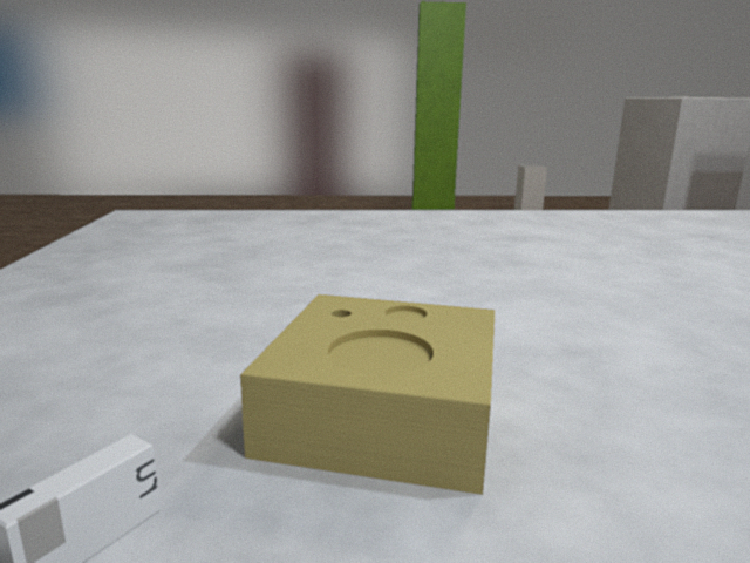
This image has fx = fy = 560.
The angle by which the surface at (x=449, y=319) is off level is 0°.
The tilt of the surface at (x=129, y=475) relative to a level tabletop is 90°.
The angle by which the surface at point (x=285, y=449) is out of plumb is 0°.
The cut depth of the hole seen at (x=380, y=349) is 0.2 inches.
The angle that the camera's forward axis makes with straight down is 72°.
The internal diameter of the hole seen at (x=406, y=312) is 1.0 inches.
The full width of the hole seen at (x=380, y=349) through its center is 2.1 inches.
